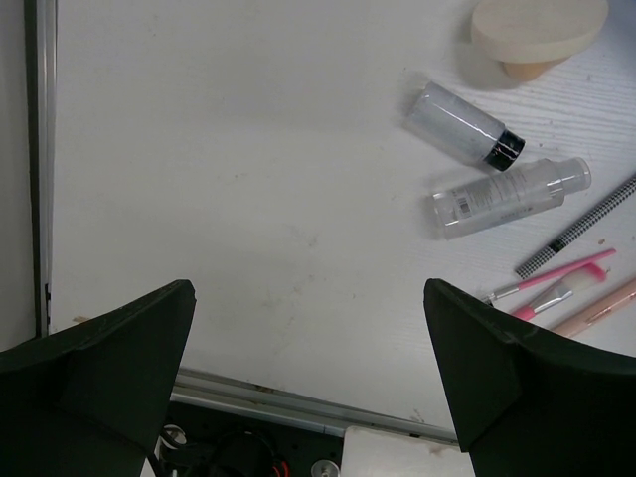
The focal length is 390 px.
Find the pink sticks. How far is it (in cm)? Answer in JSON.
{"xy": [554, 273], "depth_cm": 33.9}
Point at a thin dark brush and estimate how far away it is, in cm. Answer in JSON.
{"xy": [581, 227], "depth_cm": 32.8}
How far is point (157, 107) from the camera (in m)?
0.375
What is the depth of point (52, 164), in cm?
40.9
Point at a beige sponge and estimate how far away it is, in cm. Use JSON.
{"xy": [537, 35], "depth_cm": 26.2}
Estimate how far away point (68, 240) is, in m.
0.417
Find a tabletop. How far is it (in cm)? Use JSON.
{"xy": [248, 149], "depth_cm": 36.7}
